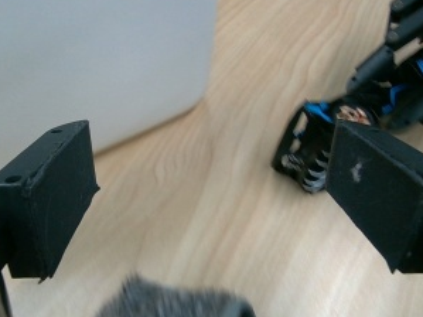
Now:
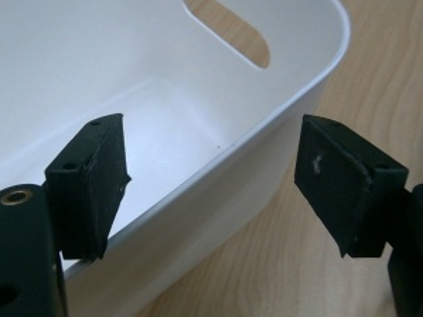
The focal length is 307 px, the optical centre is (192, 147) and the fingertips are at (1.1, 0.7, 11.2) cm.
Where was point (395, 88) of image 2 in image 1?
[320, 40]
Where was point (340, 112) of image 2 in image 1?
[271, 52]
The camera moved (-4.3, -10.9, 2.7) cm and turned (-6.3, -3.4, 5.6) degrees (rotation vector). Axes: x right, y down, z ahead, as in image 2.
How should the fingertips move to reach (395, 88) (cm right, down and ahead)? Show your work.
In image 1: (320, 40)
Lens distortion: small
Corrected for the turn = (320, 40) rotated by (6.3, 3.4, -5.6) degrees = (335, -17)
Disparity in y = -17 - 88 = -105 px
Pixels from centre = -17 - 147 = -164 px
Depth = (focal length × move down - pixels from centre × move ahead) / disparity = (307 × (-10.9) - (-164) × 2.7) / (-105) = (-3346.3 - (-442.8)) / (-105) = -2903.5 / (-105) = 27.7 cm
Right of the camera ≈ 18.5 cm
Down from the camera ≈ -5.4 cm
Offset = (right, down, depth) - fingertips = (18.5, -5.4, 27.7) - (1.1, 0.7, 11.2) = (17.4, -6.1, 16.5) cm
If I closed now, would that point be between the fingertips? no
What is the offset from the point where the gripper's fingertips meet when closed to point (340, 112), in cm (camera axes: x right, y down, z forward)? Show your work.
In image 1: (271, 52)
Lens distortion: small
Corrected for the turn = (271, 52) rotated by (6.3, 3.4, -5.6) degrees = (283, 3)
Disparity in y = 3 - 112 = -109 px
Pixels from centre = 3 - 147 = -144 px
Depth = (focal length × move down - pixels from centre × move ahead) / disparity = (307 × (-10.9) - (-144) × 2.7) / (-109) = (-3346.3 - (-388.8)) / (-109) = -2957.5 / (-109) = 27.1 cm
Right of the camera = (x - centre x) × depth / focal length = (340 - 192) × 27.1 / 307 = 13.1 cm
Down from the camera = (y - centre y) × depth / focal length = (112 - 147) × 27.1 / 307 = -3.1 cm
Offset = (right, down, depth) - fingertips = (13.1, -3.1, 27.1) - (1.1, 0.7, 11.2) = (12.0, -3.8, 15.9) cm
If I closed now, would that point be between the fingertips? no
